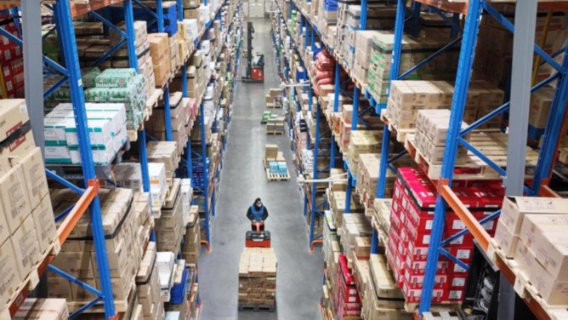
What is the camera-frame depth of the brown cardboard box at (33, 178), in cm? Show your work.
Opposite edges: (36, 147), (33, 209)
Real size across the view: about 41.4 cm
Apparent size = sqrt((36 - 33)^2 + (209 - 147)^2) = 62 px
Focal length: about 470 px
Distance from the camera = focal length * real size / apparent size = 470 * 41.4 / 62 = 313.8 cm
